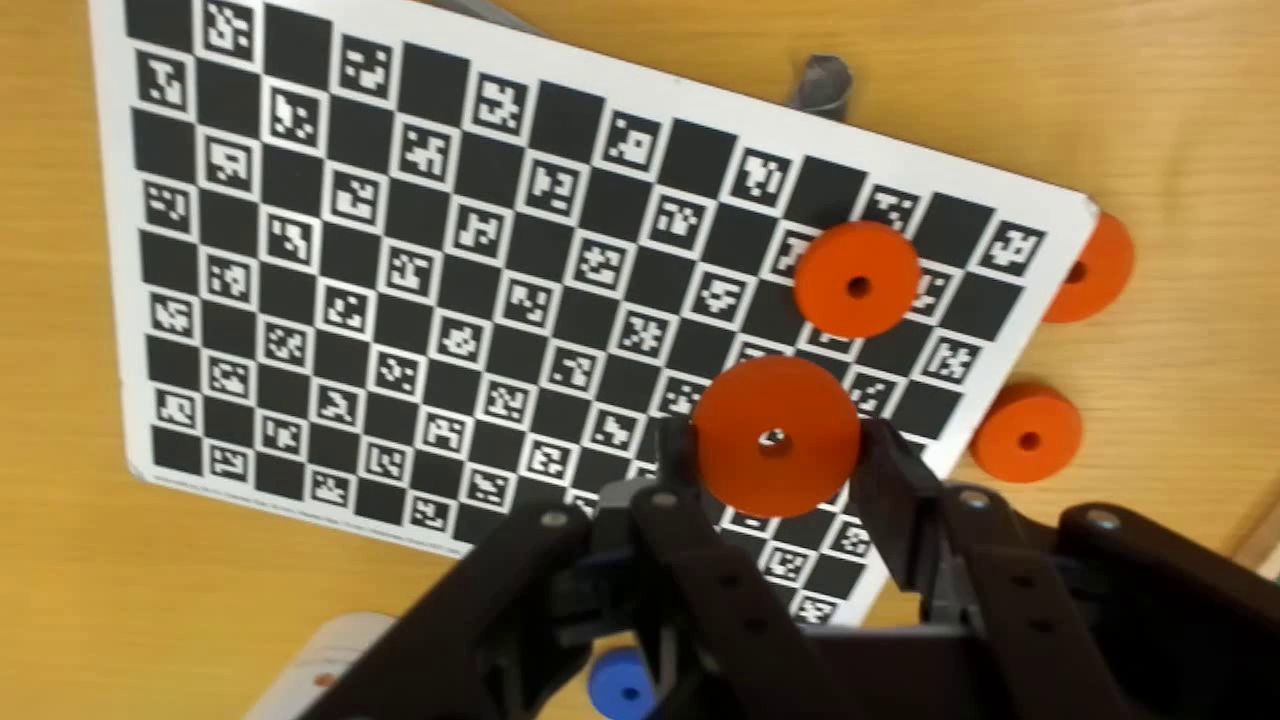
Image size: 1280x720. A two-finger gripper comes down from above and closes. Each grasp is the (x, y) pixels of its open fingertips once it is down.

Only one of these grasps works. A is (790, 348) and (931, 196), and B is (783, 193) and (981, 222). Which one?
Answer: A

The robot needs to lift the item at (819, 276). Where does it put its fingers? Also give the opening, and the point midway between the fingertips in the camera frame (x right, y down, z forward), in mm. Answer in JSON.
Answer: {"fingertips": [[766, 315], [946, 231]], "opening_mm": 59, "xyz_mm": [65, -28, 228]}

